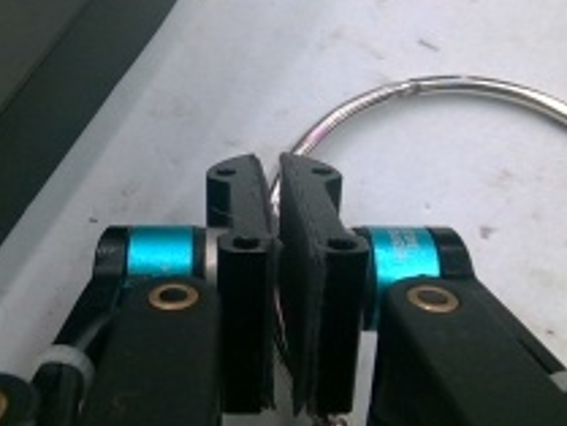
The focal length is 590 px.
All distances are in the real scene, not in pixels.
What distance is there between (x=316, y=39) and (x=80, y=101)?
5.6cm

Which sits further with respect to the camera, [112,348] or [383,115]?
[383,115]

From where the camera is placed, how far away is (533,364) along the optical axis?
6.4cm

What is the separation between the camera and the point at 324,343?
8.2 centimetres

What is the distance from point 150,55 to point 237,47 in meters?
0.02

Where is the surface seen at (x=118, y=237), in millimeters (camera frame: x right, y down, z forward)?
(-24, 3, 82)

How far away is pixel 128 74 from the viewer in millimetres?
125

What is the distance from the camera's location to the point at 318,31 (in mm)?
136

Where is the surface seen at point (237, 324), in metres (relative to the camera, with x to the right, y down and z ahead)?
(-0.007, 0.015, 0.081)

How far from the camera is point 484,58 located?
139 millimetres

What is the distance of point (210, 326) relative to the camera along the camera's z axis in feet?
0.22

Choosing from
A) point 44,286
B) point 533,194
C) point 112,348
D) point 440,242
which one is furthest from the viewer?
point 533,194

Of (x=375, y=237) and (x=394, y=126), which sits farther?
(x=394, y=126)

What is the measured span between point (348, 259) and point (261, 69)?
66 mm

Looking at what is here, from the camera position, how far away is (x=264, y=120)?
4.95 inches

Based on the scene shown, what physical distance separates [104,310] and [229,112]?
61mm

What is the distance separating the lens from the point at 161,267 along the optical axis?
8.1cm
